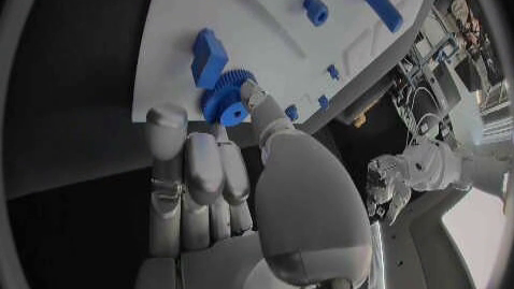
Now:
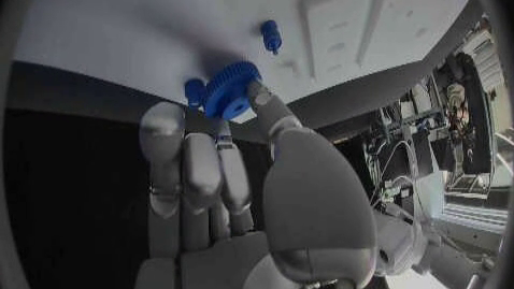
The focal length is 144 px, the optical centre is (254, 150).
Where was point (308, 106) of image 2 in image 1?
[344, 92]
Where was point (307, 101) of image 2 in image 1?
[343, 89]
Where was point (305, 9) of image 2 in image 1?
[347, 53]
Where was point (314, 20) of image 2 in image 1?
[350, 55]
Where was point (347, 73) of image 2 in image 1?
[367, 62]
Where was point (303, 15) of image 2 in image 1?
[345, 55]
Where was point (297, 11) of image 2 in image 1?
[342, 54]
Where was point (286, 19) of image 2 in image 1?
[338, 59]
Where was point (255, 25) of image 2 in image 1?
[325, 68]
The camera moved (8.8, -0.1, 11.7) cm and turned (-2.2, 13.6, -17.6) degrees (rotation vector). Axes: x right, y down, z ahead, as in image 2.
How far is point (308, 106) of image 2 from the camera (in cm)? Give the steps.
Match in image 1: (344, 92)
Lens distortion: too large to triangulate
Depth ≈ 31.0 cm
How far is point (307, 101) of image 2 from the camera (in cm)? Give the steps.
Match in image 1: (343, 89)
Lens distortion: too large to triangulate
Depth ≈ 27.6 cm
